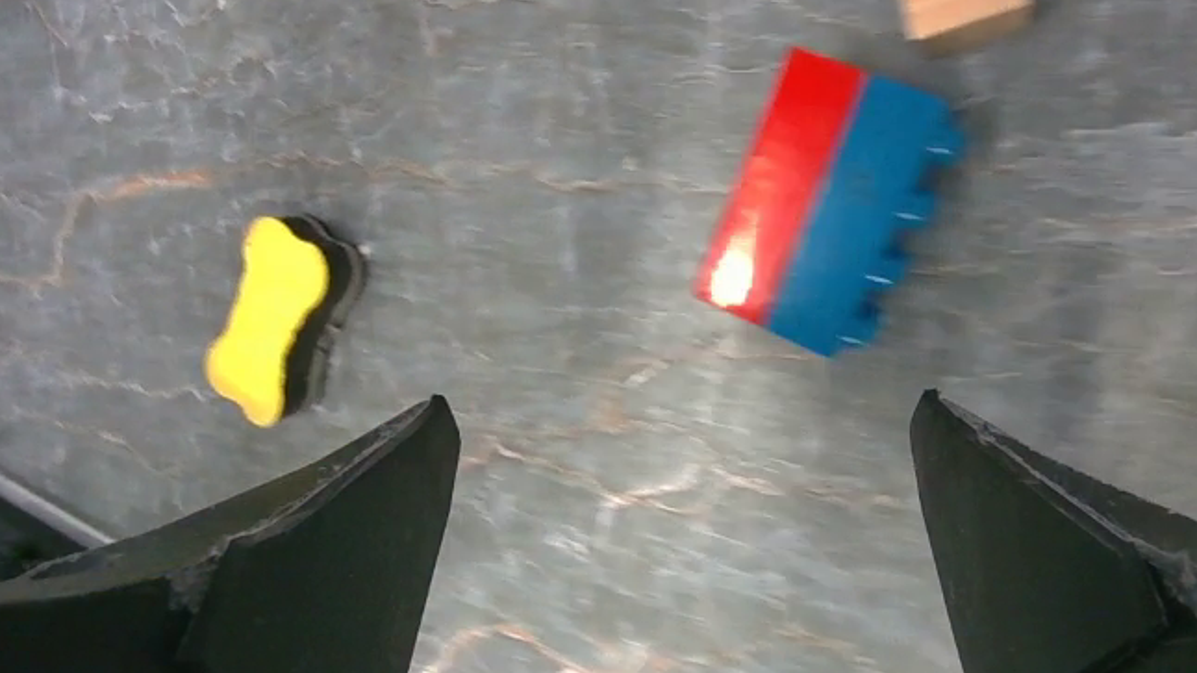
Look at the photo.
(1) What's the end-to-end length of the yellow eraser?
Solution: 0.077 m or so.
